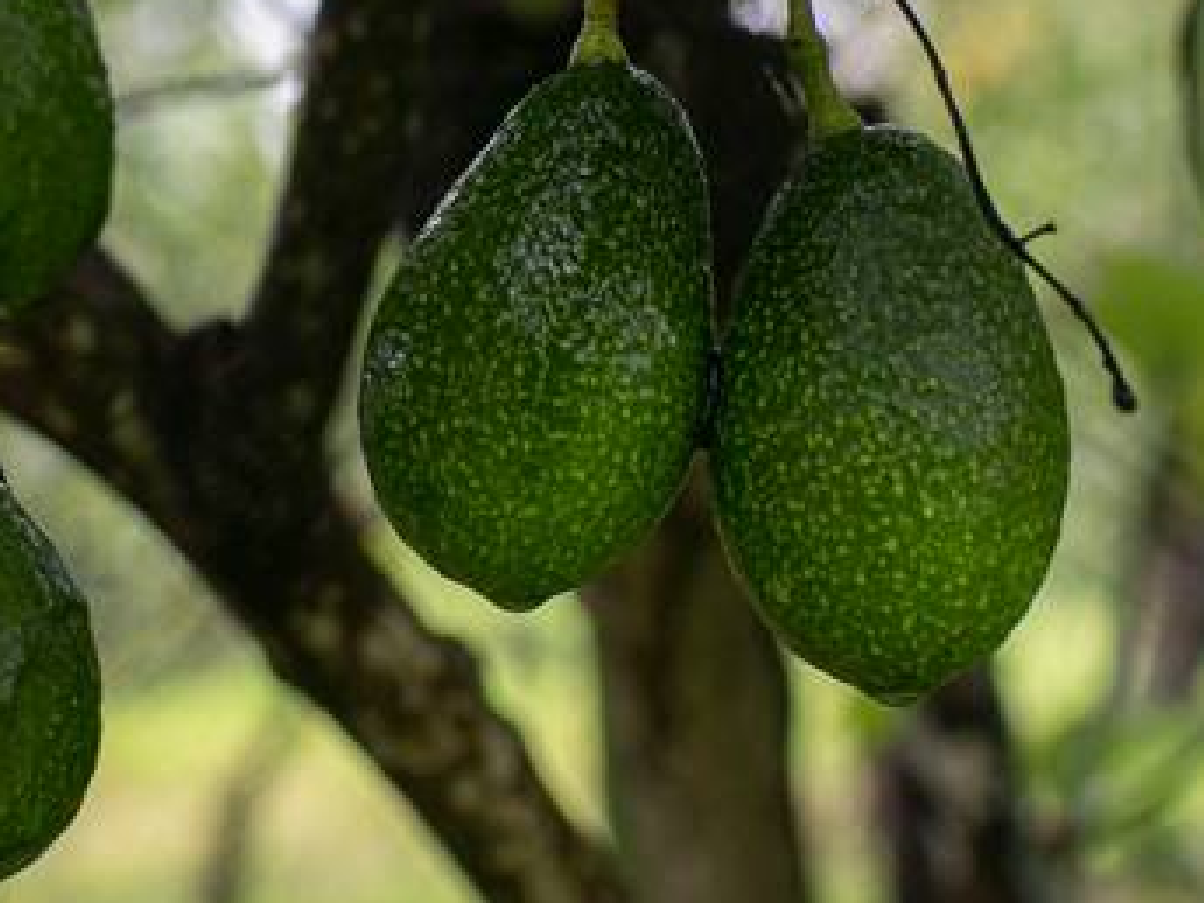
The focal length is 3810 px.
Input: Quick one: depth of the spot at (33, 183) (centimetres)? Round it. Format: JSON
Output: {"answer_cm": 74}
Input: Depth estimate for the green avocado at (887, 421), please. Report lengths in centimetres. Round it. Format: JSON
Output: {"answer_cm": 67}
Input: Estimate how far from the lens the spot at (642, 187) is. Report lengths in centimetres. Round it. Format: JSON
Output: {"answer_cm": 70}
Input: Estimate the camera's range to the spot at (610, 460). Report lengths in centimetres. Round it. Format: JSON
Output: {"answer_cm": 68}
